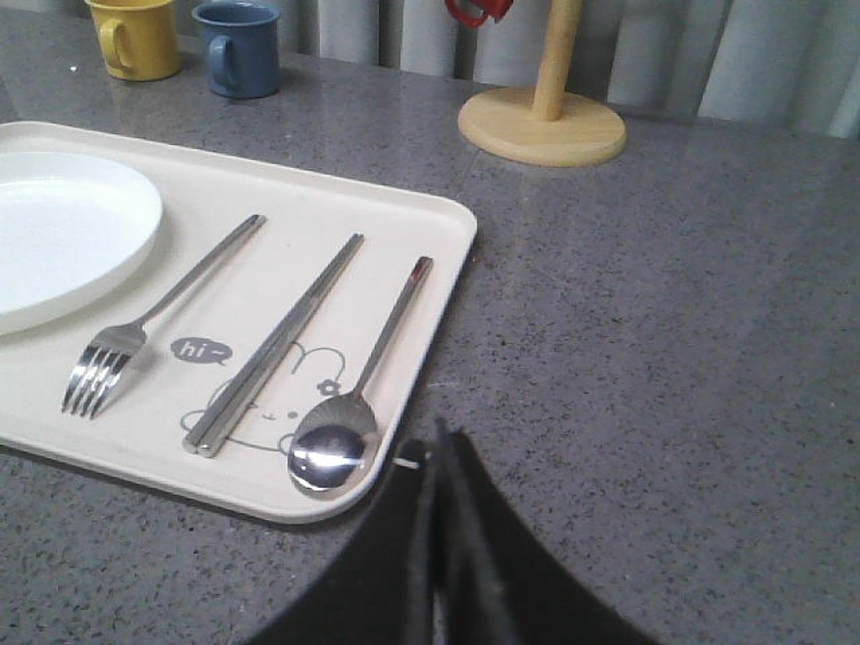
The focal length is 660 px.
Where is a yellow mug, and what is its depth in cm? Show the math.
Location: (136, 30)
Edge pixels: (98, 40), (176, 40)
Apparent size = 176 - 98 = 78 px
Real size ~ 7.0 cm
Distance = focal length * real size / apparent size = 660 * 7.0 / 78 = 59.2 cm
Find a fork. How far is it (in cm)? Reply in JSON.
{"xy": [97, 372], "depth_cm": 31.0}
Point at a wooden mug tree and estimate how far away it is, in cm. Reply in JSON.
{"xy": [542, 126], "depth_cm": 57.3}
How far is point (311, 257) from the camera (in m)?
0.41
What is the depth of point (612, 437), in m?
0.31
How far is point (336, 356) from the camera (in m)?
0.34
